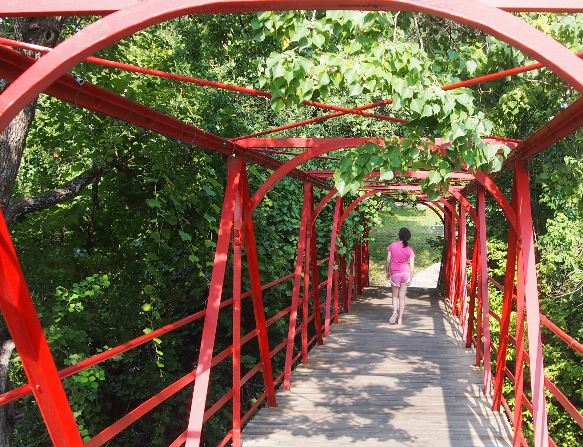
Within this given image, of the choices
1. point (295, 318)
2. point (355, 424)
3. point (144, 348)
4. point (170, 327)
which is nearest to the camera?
point (170, 327)

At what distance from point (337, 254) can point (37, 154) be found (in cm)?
535

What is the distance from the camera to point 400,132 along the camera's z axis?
18.3 ft

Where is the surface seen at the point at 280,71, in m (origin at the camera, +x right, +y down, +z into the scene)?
(-0.05, -0.74, 2.80)

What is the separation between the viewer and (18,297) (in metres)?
2.16

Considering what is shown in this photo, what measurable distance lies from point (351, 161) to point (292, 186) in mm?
5592

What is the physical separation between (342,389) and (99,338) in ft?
11.2

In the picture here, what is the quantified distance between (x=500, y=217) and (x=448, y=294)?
2.42 metres

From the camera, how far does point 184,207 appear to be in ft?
19.9

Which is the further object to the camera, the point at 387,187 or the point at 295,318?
the point at 387,187

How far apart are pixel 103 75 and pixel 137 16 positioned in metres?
5.06

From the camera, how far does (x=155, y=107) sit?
607 centimetres

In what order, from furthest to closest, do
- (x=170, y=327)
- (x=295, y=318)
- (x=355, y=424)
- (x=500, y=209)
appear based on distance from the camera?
(x=500, y=209), (x=295, y=318), (x=355, y=424), (x=170, y=327)

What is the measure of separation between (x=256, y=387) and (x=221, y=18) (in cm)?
626

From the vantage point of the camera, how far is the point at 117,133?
626cm

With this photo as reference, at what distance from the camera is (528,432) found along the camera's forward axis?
1176cm

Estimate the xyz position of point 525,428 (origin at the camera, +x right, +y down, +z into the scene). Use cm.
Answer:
(522, 457, 1209)

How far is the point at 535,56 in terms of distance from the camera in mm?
1491

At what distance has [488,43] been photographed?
490 centimetres

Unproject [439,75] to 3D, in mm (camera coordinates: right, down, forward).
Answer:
(1053, -1045, 3975)

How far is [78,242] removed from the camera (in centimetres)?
741

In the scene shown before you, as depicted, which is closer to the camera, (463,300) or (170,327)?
(170,327)

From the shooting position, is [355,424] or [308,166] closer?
[355,424]
